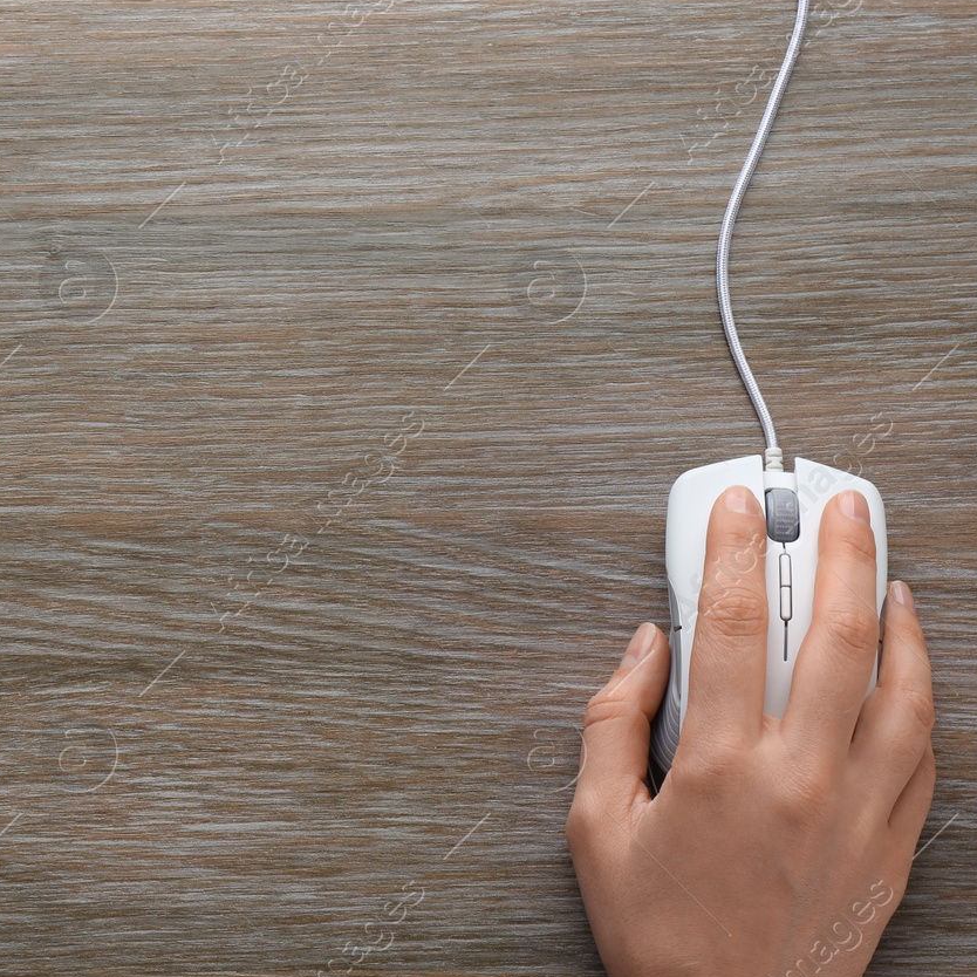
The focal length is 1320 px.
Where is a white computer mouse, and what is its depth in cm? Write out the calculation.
Pixel: (784, 572)
Opposite edges: (656, 774), (810, 459)
Size in pixels = √((810 - 656)² + (774 - 459)²) = 351 px
Physical size ≈ 10.0 cm
Distance = focal length × physical size / size in pixels = 1320 × 10.0 / 351 = 37.6 cm
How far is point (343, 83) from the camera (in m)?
0.42
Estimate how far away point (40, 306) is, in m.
0.41
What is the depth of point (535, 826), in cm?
39.7
